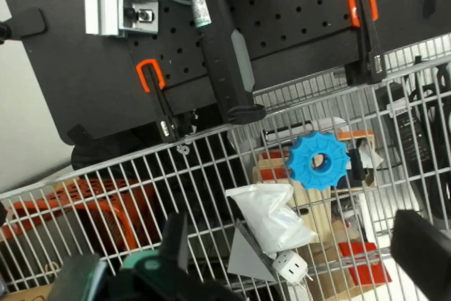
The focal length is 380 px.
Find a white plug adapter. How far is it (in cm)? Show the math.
Position in the image: (290, 266)
Edges: (278, 255), (303, 278)
Span in pixels = √((303 - 278)² + (278 - 255)²) = 34 px
Physical span ≈ 5.3 cm
Depth = focal length × physical span / span in pixels = 380 × 5.3 / 34 = 59.2 cm
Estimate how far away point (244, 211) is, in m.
0.579
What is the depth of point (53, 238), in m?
0.779
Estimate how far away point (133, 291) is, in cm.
11.2
